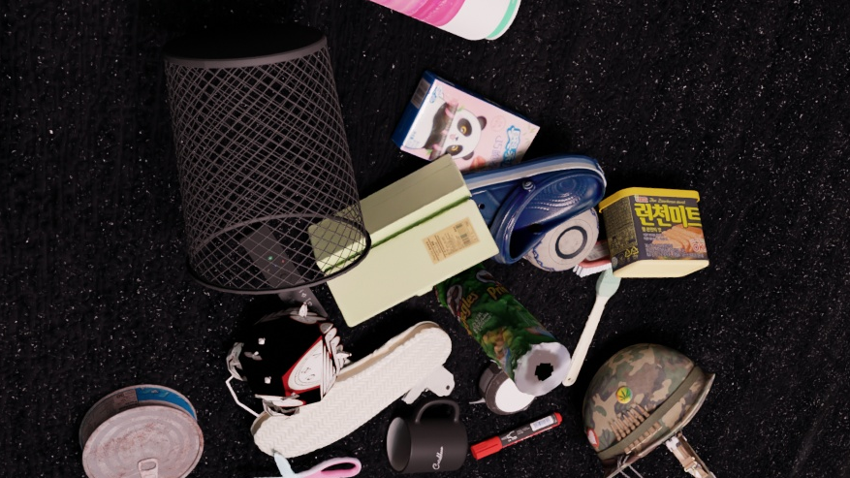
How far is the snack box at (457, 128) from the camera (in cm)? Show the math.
Edge pixels: (407, 105), (519, 162)
Real size ≈ 14.3 cm
Apparent size = √((519 - 407)² + (162 - 105)²) = 126 px
Focal length ≈ 890 px
Depth = focal length · real size / apparent size = 890 · 14.3 / 126 = 101.0 cm
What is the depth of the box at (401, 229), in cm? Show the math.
Edge pixels: (326, 283), (476, 204)
Real size ≈ 18.6 cm
Apparent size = √((476 - 326)² + (283 - 204)²) = 170 px
Depth = focal length · real size / apparent size = 890 · 18.6 / 170 = 97.4 cm
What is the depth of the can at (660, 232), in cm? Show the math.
Edge pixels: (604, 232), (703, 232)
Real size ≈ 13.0 cm
Apparent size = 703 - 604 = 99 px
Depth = focal length · real size / apparent size = 890 · 13.0 / 99 = 116.9 cm
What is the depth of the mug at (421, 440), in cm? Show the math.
Edge pixels: (385, 440), (468, 440)
Real size ≈ 11.2 cm
Apparent size = 468 - 385 = 83 px
Depth = focal length · real size / apparent size = 890 · 11.2 / 83 = 120.1 cm
